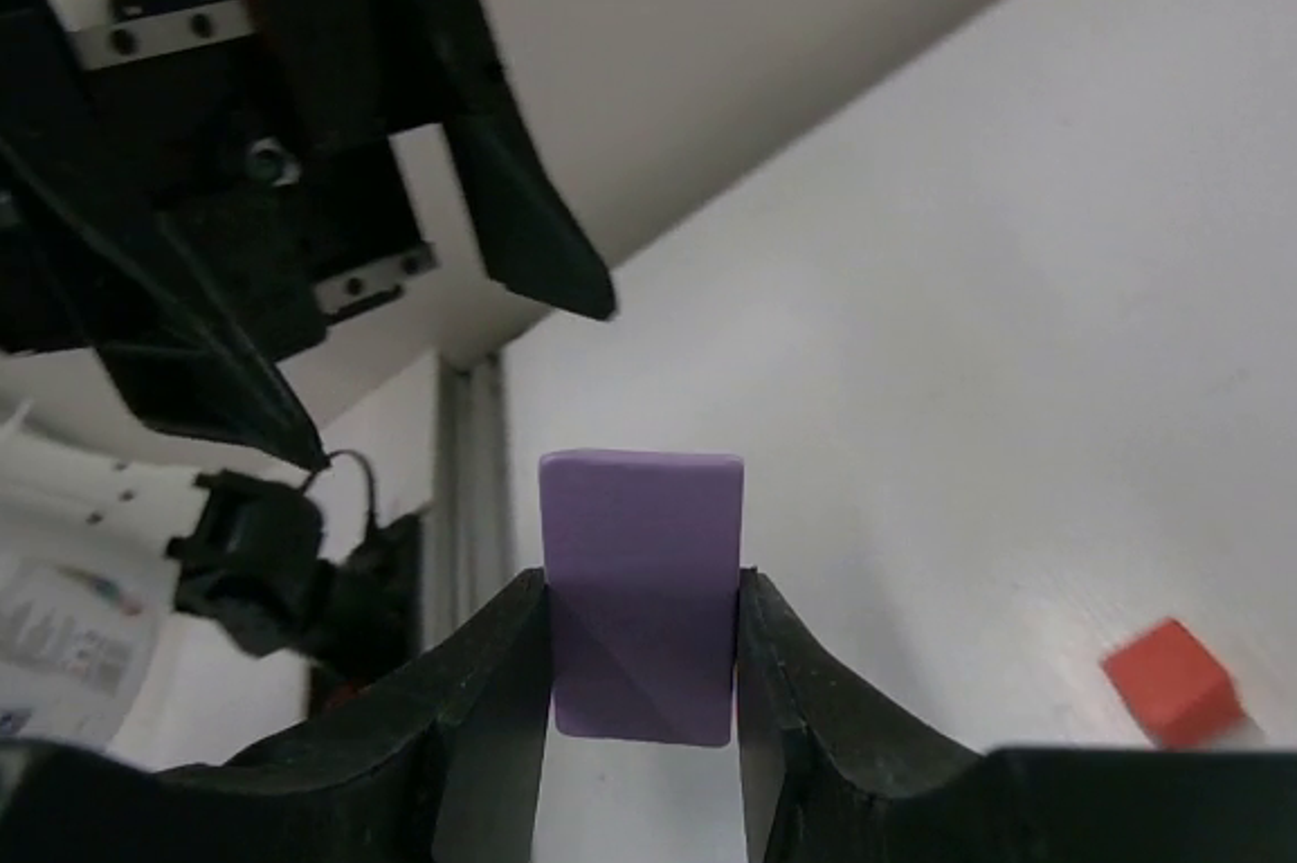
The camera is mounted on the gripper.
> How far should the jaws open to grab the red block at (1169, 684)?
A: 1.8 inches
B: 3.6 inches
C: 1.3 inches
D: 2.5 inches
C
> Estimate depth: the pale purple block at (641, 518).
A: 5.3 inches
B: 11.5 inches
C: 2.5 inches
A
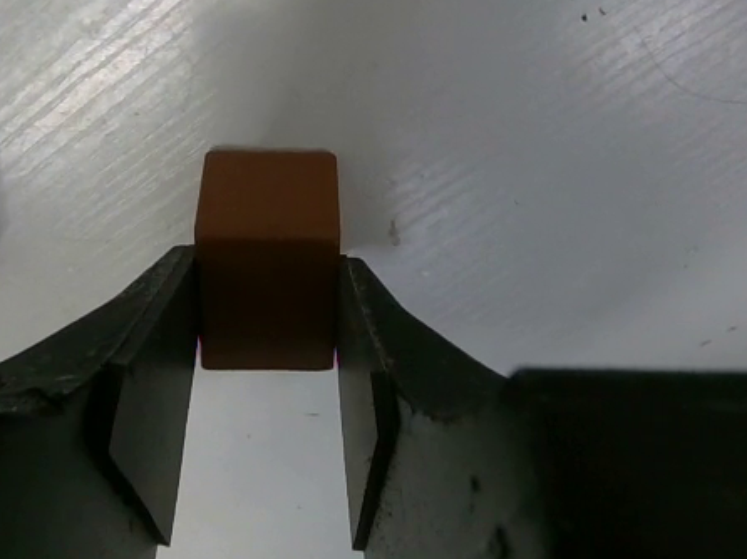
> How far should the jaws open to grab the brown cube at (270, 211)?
1.1 inches
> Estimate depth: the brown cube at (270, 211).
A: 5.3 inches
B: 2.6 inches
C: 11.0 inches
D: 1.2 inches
A
